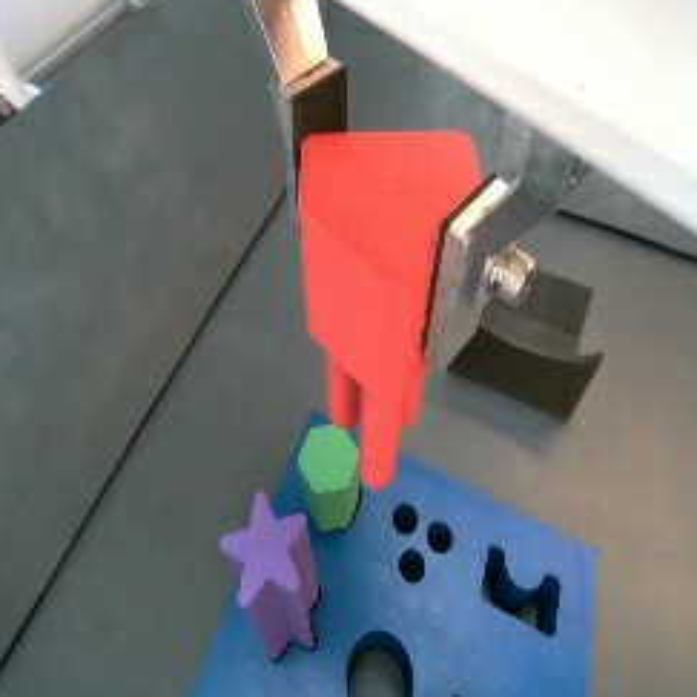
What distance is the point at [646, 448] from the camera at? 0.409 m
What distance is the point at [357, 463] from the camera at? 0.300 m
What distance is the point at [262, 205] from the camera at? 0.547 m
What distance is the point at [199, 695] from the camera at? 0.277 m
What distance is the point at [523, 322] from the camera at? 0.471 m
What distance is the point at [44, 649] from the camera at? 0.335 m
